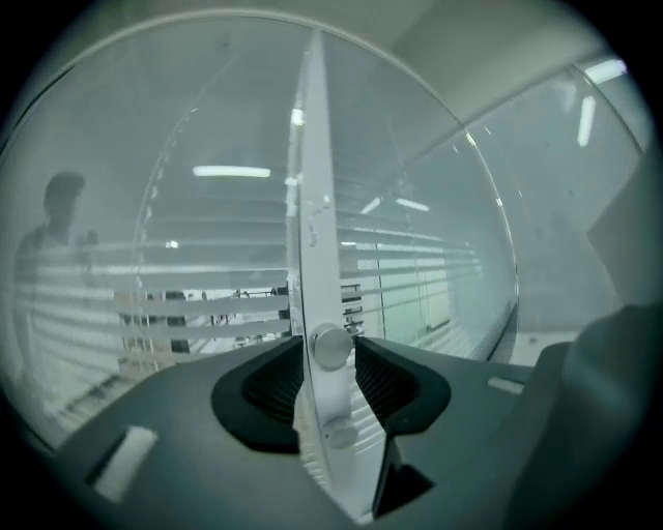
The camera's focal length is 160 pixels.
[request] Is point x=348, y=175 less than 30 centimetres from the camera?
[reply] Yep.
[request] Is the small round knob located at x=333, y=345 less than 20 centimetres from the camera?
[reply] Yep.
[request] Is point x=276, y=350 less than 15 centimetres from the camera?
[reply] Yep.
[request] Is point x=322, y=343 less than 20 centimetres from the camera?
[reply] Yep.
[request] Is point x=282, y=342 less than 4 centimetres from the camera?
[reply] Nope.
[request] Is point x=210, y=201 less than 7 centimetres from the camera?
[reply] Nope.
